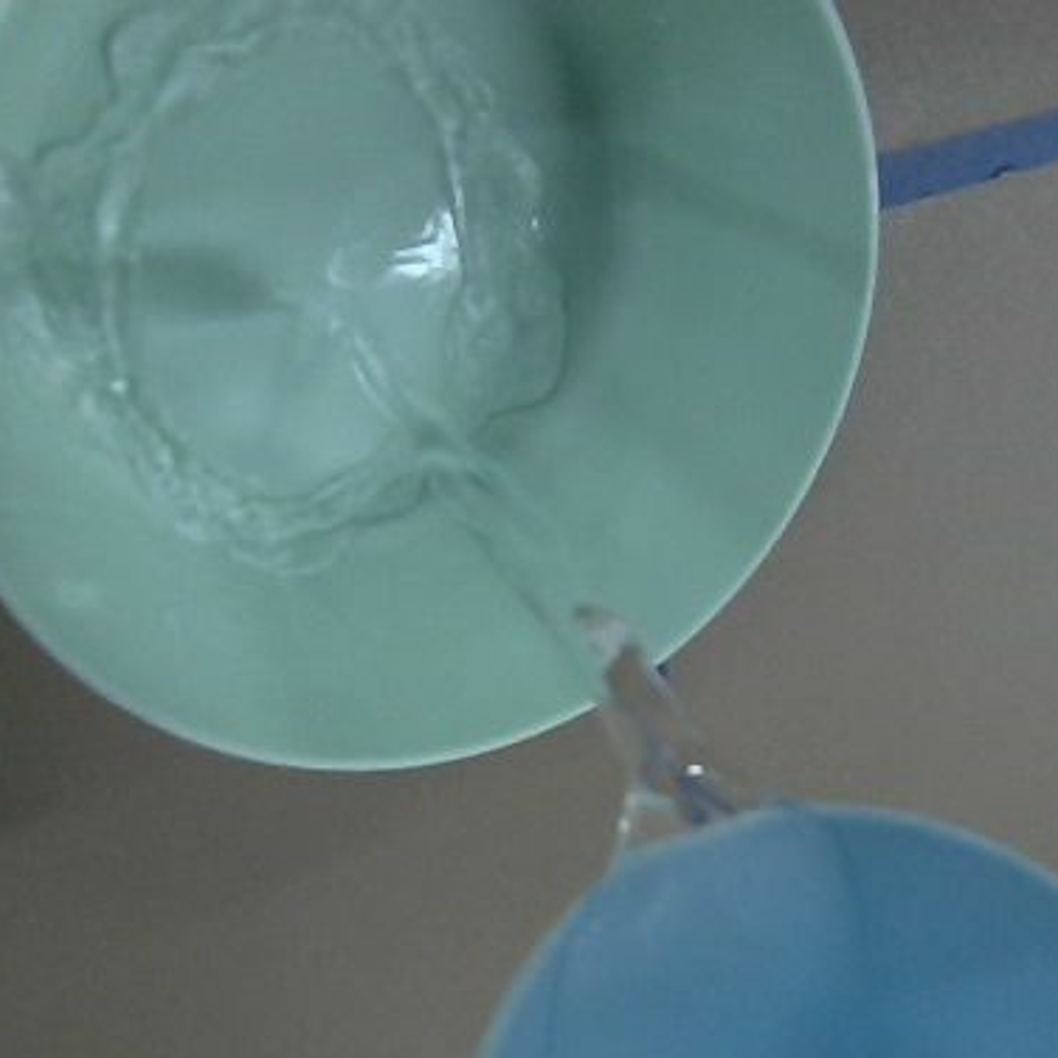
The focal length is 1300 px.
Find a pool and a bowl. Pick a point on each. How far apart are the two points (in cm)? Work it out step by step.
Pool: pixel (299, 308), depth ≈ 17.8 cm
Bowl: pixel (721, 423), depth ≈ 19.7 cm
Difference in the image plane ≈ 6.0 cm
Depth difference = 19.7 - 17.8 = 1.9 cm
Straight-line distance = √(difference in the image plane² + depth difference²) = √(6.0² + 1.9²) = 6.3 cm
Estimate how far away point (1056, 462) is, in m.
0.296
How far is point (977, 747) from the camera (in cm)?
34.2
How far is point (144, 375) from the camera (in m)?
0.171
